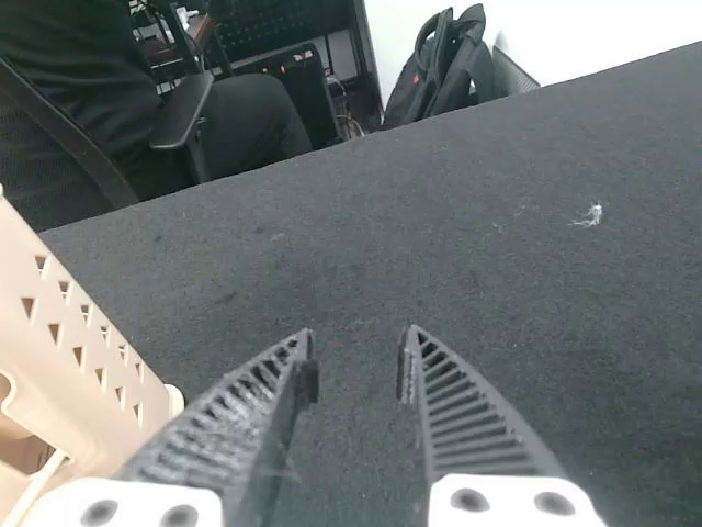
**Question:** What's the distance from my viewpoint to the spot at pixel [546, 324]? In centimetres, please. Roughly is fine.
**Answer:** The spot at pixel [546, 324] sits about 26 centimetres away.

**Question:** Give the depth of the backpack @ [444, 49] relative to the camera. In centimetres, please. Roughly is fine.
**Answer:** 93 centimetres from the camera.

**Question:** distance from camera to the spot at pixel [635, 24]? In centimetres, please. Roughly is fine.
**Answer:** I'd say 62 centimetres.

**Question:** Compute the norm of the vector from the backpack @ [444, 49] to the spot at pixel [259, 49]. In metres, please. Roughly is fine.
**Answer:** That's roughly 0.56 metres.

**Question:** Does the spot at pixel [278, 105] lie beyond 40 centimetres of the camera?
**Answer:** Yes.

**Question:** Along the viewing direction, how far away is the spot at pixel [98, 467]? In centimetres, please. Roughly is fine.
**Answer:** Estimated at 22 centimetres.

